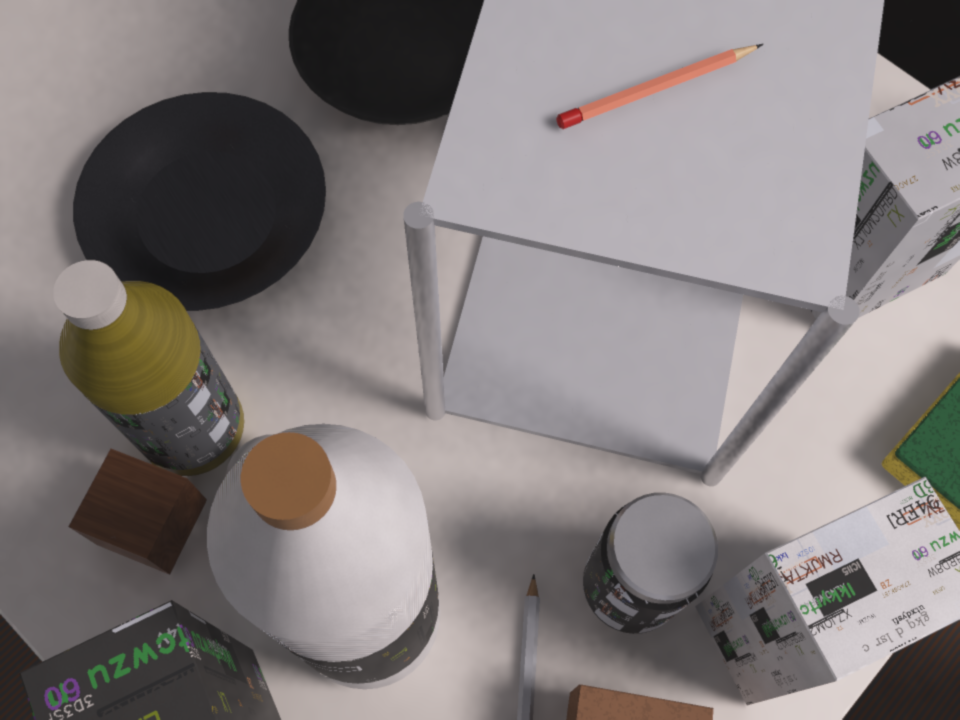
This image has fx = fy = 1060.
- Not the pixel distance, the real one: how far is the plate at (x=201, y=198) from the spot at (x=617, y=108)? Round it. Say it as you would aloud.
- Fifteen inches
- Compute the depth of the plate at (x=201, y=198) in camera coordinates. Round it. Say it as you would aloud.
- Twenty-nine inches
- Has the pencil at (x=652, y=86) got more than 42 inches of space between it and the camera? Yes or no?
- No
